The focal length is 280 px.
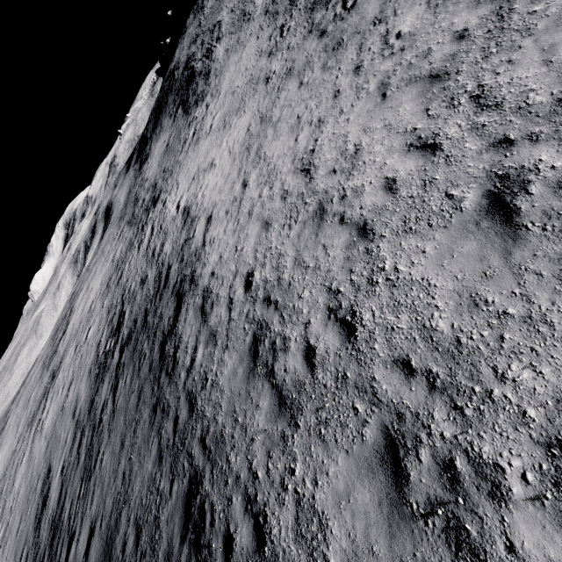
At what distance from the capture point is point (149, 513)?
8.33 meters

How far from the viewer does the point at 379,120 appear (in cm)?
749

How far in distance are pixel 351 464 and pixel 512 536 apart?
1985 mm

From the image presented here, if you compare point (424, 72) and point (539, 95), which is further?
point (424, 72)

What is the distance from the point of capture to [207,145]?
21844mm

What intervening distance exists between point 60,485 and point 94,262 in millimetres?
40334

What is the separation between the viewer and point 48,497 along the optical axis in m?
17.7

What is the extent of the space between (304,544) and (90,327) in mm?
27852

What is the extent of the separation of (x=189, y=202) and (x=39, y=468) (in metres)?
23.2

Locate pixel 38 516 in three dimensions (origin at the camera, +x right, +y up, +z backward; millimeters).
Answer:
(-15594, -15142, -18047)

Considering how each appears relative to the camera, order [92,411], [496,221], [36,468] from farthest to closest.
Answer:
[36,468]
[92,411]
[496,221]

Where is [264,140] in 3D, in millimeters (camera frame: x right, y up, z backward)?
(-762, 6569, -13180)

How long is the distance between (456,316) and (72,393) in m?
26.9

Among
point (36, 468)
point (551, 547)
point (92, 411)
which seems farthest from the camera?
point (36, 468)

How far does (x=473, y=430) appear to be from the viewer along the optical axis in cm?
349

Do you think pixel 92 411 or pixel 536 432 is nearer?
pixel 536 432

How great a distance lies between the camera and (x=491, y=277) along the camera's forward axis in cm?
405

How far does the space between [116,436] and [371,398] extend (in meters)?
12.8

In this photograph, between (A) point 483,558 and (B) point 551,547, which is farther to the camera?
(A) point 483,558

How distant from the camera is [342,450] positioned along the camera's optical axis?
462 centimetres

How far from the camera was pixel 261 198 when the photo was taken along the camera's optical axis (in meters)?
10.8

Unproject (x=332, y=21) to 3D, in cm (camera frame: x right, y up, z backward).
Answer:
(243, 1227, -1329)

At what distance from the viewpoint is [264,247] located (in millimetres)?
9047
